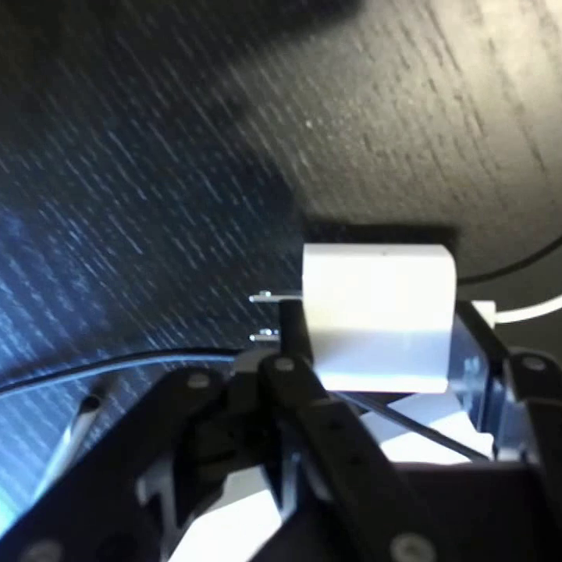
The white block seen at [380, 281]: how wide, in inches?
1.6 in

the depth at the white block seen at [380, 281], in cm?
15.8 cm

